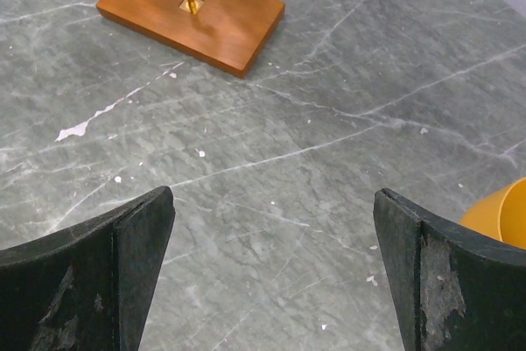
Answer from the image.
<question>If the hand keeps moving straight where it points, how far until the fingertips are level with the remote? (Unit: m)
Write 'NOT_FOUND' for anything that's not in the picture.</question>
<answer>NOT_FOUND</answer>
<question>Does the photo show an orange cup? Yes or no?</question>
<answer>yes</answer>
